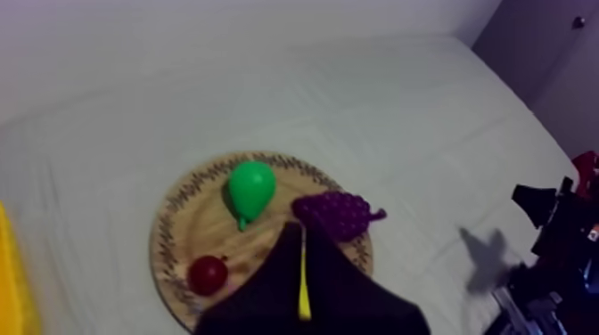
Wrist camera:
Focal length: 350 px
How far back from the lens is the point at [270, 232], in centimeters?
52.2 centimeters

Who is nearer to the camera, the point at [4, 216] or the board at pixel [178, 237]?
The point at [4, 216]

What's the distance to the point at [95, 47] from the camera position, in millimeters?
498 millimeters

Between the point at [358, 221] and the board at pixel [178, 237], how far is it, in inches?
10.3 inches

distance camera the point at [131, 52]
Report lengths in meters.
0.553 meters

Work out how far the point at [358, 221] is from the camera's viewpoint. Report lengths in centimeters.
49.8 centimeters

